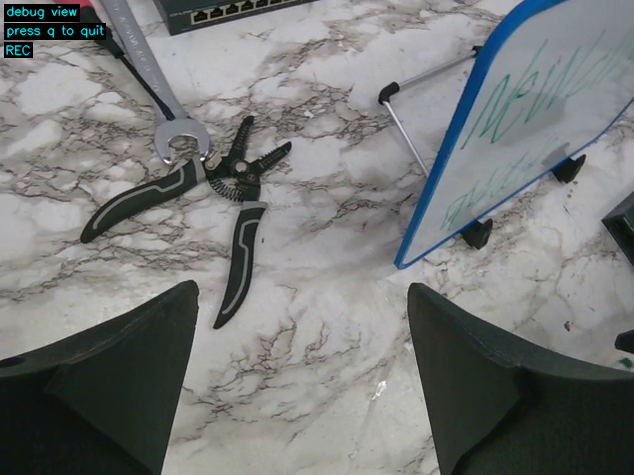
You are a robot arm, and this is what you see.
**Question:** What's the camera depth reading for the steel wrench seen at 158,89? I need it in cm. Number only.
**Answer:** 31.1

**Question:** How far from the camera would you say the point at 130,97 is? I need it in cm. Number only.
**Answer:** 31.2

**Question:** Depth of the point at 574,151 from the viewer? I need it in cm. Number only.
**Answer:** 38.5

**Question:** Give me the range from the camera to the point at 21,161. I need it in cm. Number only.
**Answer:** 28.2

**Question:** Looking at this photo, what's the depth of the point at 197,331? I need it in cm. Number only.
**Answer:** 28.8

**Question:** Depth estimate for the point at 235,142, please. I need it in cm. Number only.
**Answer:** 31.8

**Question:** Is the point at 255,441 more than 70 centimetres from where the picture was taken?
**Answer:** no

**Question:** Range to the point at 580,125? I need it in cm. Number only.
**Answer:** 32.4

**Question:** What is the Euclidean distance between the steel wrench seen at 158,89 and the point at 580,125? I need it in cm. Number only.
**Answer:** 35.0

